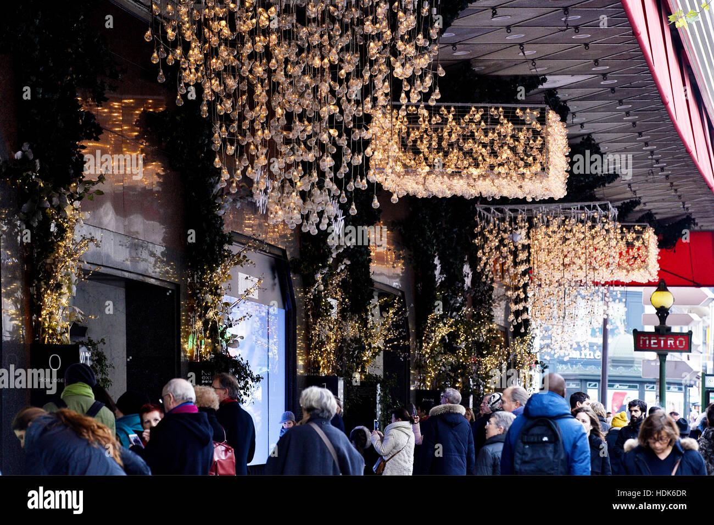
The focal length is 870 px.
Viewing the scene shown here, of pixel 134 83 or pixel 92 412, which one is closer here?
pixel 92 412

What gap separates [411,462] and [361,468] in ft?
7.25

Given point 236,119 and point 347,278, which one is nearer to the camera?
point 236,119

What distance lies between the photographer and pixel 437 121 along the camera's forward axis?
1024 cm

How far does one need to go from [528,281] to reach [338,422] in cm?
1319

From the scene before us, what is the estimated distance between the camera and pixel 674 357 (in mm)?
31891

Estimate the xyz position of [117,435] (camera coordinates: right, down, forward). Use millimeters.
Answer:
(-1376, 993, 5000)

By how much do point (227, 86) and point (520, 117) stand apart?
14.9 feet

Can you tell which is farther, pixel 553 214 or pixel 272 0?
pixel 553 214

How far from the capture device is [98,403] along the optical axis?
4781 millimetres

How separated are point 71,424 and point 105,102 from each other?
4.77 m

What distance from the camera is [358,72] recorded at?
1016 cm

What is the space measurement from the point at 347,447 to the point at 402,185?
667 centimetres

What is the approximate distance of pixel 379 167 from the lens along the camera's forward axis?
951 centimetres

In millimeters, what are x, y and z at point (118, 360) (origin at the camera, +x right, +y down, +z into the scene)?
(-2443, 1003, 8938)

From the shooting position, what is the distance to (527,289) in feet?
65.4

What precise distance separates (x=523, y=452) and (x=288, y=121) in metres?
7.22

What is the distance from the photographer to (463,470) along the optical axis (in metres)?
6.69

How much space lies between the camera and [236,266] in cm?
989

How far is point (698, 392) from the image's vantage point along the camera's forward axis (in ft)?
100

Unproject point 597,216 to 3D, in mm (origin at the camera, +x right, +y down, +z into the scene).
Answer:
(4712, -894, 17078)
